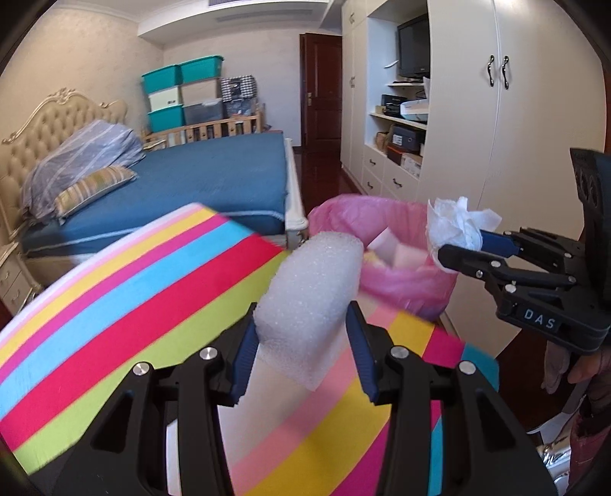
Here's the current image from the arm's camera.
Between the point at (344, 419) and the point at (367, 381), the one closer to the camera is the point at (367, 381).
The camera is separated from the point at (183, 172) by 42.6 in.
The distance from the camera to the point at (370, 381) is 2.7 in.
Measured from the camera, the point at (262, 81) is 120.3 in away.
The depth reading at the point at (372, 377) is 2.7 in.
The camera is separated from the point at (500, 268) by 4.2 in.
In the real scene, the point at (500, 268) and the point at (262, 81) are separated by 162.7 in, point to point.
